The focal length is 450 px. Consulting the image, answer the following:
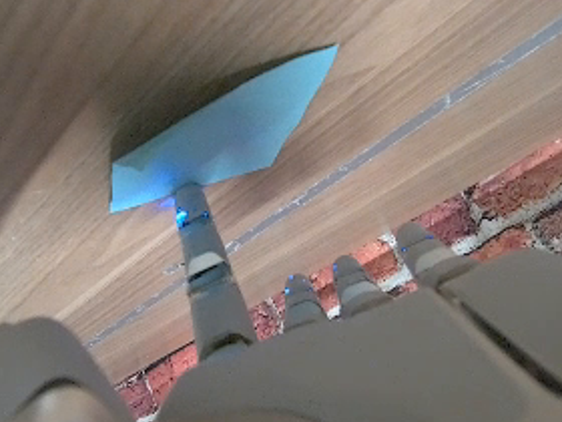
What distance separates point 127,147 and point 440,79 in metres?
0.145

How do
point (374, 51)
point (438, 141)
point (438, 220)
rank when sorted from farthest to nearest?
point (438, 220) > point (438, 141) > point (374, 51)

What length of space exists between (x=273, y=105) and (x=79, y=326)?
245 mm

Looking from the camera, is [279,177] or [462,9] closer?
[462,9]

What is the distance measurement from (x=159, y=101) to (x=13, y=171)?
5.0 centimetres

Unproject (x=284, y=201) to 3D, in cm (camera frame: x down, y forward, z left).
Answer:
(-0.5, 27.0, 0.0)

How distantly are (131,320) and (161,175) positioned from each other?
0.241 metres

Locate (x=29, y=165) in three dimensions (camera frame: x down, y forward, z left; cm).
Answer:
(-1.3, 13.1, 7.9)

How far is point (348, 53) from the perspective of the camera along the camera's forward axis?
158mm

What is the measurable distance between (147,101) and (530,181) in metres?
0.431

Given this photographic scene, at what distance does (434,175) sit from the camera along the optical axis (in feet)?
1.225

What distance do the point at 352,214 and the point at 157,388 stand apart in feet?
1.697

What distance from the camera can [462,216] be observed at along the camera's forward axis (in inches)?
19.64

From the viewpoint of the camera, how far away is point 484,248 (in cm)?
47.5

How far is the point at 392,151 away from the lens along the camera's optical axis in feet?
0.902

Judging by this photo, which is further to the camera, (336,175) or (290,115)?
(336,175)

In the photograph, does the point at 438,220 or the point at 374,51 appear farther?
the point at 438,220

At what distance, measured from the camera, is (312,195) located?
28.3cm

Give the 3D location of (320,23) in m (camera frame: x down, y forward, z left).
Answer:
(-0.052, 0.136, -0.011)

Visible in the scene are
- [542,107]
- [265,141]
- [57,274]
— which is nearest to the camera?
[265,141]

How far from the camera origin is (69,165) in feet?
0.462

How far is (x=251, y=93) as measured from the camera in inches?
5.78

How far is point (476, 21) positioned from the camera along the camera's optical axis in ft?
0.590
